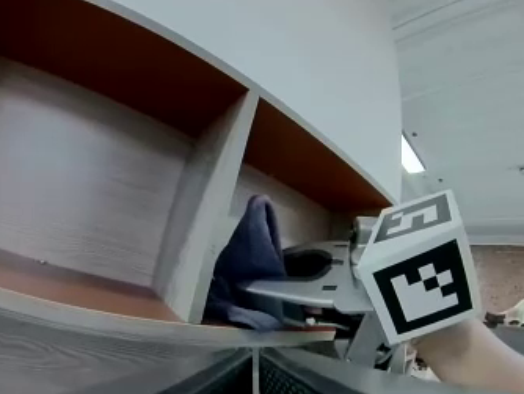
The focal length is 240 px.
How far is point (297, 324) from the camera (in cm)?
18.3
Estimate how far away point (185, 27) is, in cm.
28.0
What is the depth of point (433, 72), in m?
1.417
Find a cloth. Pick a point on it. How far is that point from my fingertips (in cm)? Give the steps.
Where the fingertips would meet: pixel (274, 341), depth: about 11.0 cm
Cloth: pixel (251, 256), depth: about 20.4 cm
Ahead = object depth - fingertip depth = 20.4 - 11.0 = 9.4 cm
Right of the fingertips: about -1.3 cm
Down from the fingertips: about -3.3 cm
Straight-line distance = sqrt(ahead^2 + right^2 + down^2) = sqrt(9.4^2 + (-1.3)^2 + (-3.3)^2) = 10.0 cm
